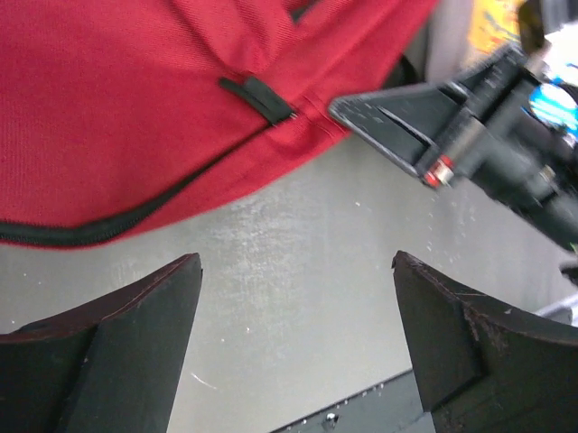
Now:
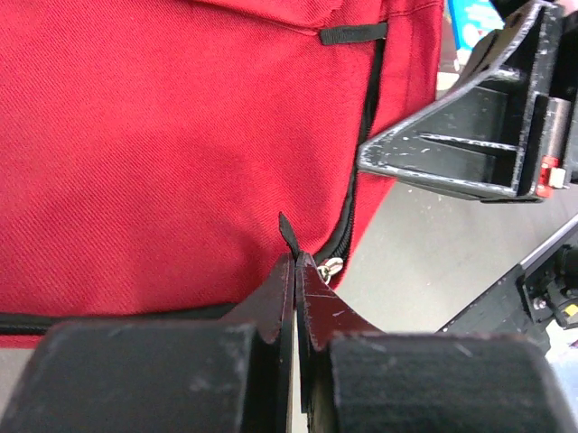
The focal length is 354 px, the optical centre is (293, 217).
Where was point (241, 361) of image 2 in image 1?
on the gripper
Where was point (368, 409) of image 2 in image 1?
on the gripper
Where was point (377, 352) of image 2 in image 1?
on the gripper
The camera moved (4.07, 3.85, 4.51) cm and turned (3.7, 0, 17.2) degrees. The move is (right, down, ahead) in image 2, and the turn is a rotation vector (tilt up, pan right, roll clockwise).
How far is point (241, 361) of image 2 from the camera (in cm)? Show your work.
Match in image 1: it moves with the camera, so can't triangulate
Estimated depth ~ 3.4 cm
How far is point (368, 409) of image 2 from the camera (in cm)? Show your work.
Match in image 1: it moves with the camera, so can't triangulate
Estimated depth ~ 2.9 cm
